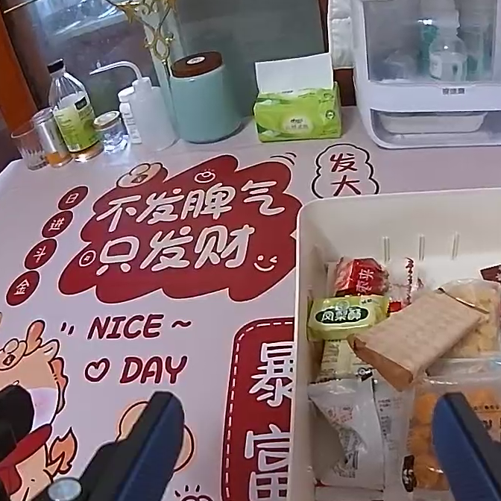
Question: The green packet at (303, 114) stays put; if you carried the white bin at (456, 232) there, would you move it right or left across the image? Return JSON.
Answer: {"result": "left"}

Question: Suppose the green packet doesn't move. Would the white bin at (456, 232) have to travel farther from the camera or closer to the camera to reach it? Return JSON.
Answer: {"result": "farther"}

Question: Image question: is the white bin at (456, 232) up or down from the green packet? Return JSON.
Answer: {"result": "down"}

